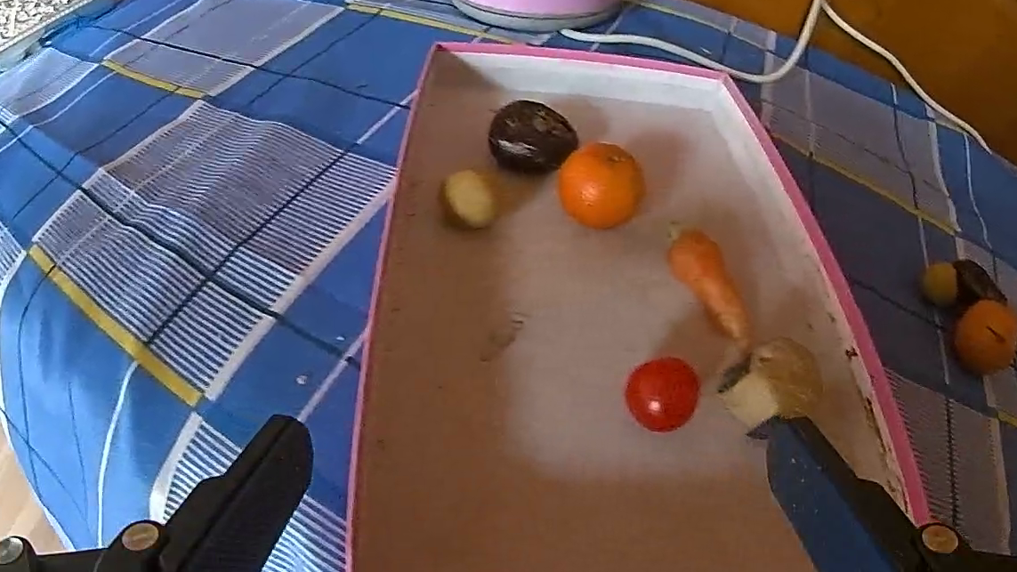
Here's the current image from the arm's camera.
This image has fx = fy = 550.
Query: Suppose someone at the camera is told the small yellow fruit near (471, 202) is rightward of the carrot. Were they told the truth?
Result: no
Query: Is the carrot more or less of a hazard to an arm working on the left side of the view than to one on the right?
Result: less
